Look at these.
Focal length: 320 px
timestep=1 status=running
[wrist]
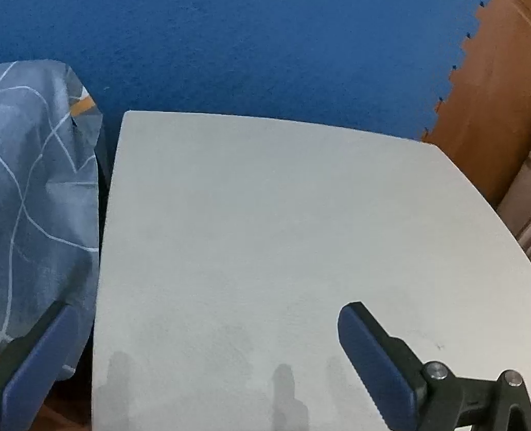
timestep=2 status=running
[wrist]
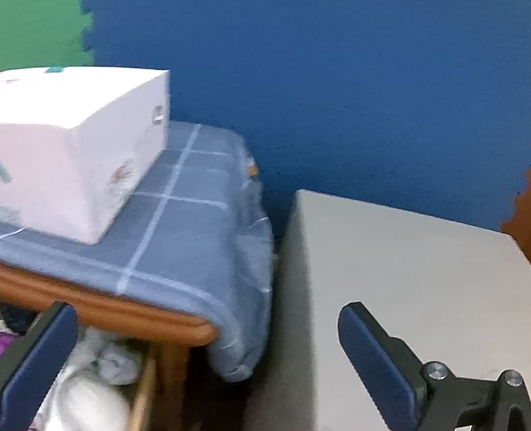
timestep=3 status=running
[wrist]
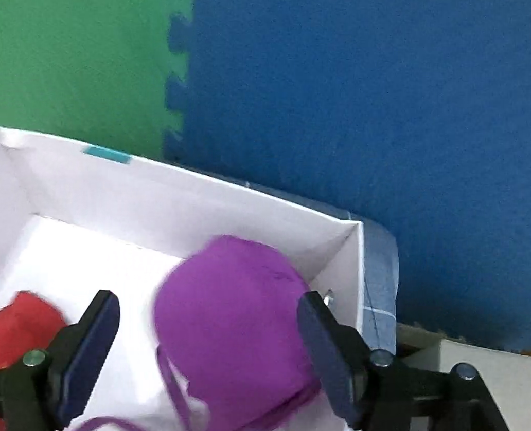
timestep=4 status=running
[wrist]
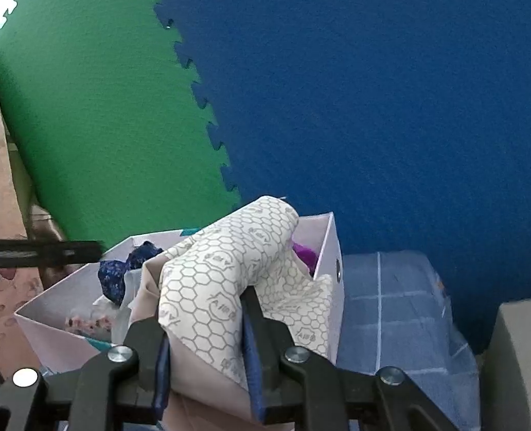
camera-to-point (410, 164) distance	41.7cm
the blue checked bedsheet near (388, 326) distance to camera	30.8cm
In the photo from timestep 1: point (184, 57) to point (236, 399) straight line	41.2cm
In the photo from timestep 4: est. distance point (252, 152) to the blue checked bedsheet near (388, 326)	32.7cm
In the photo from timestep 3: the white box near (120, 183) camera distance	21.0cm
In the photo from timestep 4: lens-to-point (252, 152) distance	49.5cm
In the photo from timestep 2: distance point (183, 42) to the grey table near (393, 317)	49.9cm
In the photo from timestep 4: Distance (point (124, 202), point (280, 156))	37.1cm
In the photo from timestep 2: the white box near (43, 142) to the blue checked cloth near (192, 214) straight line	16.0cm
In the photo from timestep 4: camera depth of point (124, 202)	64.1cm
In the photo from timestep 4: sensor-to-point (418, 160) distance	40.9cm
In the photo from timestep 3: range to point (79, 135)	38.2cm
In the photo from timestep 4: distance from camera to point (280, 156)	48.2cm
